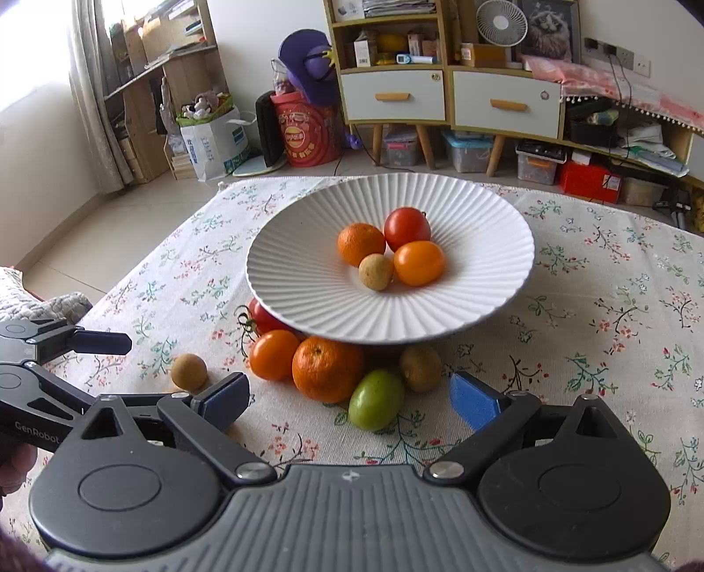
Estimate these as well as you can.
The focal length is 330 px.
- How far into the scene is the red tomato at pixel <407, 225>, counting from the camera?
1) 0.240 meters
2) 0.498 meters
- 1
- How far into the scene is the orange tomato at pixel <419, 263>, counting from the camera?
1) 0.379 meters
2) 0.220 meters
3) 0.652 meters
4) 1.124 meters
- 2
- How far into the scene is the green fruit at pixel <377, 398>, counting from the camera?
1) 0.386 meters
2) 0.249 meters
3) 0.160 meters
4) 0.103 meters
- 3
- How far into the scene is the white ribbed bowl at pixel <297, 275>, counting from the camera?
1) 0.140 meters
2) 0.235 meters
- 2
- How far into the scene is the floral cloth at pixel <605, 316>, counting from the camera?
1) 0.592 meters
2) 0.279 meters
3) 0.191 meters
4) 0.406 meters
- 3
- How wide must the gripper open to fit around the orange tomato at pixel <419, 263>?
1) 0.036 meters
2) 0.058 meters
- 1
